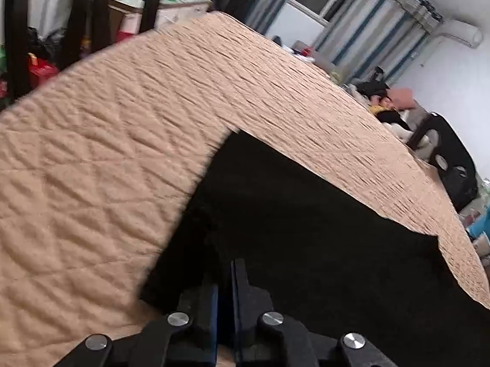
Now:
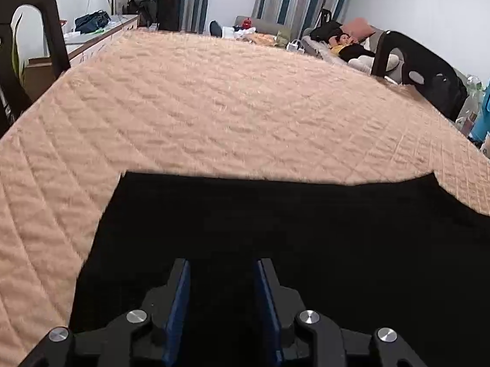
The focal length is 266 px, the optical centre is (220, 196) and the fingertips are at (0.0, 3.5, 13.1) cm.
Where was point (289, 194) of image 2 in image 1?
[336, 201]
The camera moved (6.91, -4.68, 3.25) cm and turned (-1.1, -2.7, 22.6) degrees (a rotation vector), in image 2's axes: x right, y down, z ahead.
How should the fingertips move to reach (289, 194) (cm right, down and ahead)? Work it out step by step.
Same point in image 1: (336, 201)
Lens distortion: too large to triangulate
Depth ≈ 19.6 cm
Right of the camera = (x − centre x) × depth ÷ focal length = (289 − 220) × 19.6 ÷ 266 = 5.1 cm
Down from the camera = (y − centre y) × depth ÷ focal length = (194 − 196) × 19.6 ÷ 266 = -0.1 cm
Offset = (right, down, depth) − fingertips = (5.1, -0.1, 19.6) − (0.0, 3.5, 13.1) = (5.1, -3.6, 6.5) cm
If I closed now, would that point be between the fingertips? no
